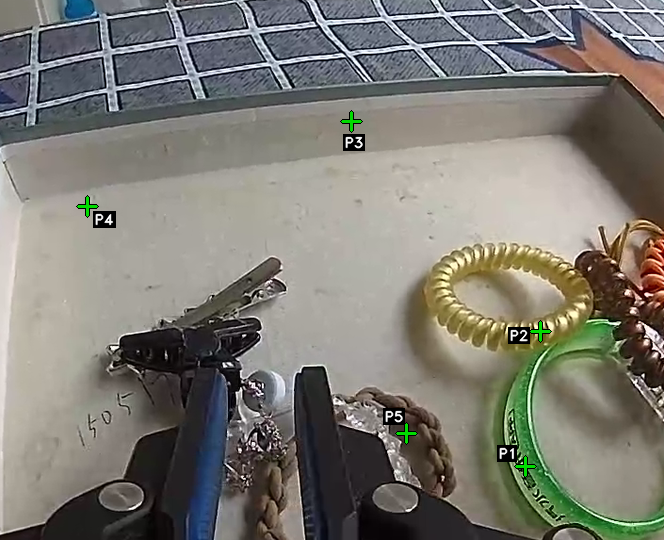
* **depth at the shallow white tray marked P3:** 23.7 cm
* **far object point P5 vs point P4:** point P4
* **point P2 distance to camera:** 17.1 cm
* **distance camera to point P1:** 15.5 cm
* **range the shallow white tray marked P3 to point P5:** 13.1 cm
